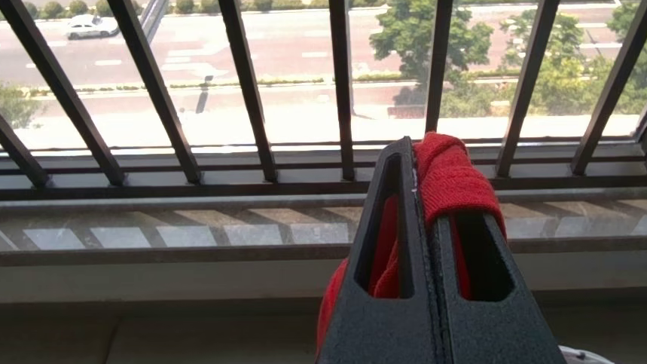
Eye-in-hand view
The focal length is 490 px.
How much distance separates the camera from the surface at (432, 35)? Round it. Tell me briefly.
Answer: It's roughly 25 inches from the lens.
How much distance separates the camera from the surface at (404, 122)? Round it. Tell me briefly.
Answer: It's roughly 32 inches from the lens.
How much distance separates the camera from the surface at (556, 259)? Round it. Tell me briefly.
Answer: It's roughly 34 inches from the lens.
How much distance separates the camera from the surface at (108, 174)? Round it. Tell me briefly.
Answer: It's roughly 33 inches from the lens.
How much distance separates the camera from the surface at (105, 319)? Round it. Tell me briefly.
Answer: It's roughly 43 inches from the lens.
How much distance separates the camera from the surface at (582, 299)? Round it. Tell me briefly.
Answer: It's roughly 38 inches from the lens.
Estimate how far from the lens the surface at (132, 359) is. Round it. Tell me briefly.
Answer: 40 inches, roughly.
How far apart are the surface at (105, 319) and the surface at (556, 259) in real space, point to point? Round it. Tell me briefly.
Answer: Approximately 36 inches.
